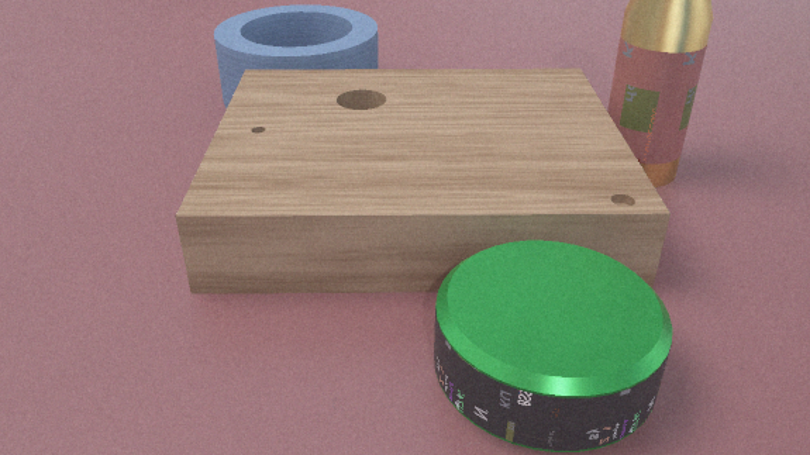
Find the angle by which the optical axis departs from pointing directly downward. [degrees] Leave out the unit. 56
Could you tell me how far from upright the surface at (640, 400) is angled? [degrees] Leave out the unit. 0
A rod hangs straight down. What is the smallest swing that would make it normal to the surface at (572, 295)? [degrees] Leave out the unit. 0
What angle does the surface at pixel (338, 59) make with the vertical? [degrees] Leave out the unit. 1
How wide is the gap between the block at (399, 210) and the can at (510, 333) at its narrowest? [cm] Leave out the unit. 0.6
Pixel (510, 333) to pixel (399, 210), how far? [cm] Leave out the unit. 7.9
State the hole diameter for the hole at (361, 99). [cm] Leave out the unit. 2.8
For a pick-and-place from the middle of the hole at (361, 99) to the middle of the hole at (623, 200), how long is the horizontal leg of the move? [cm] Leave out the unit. 16.0
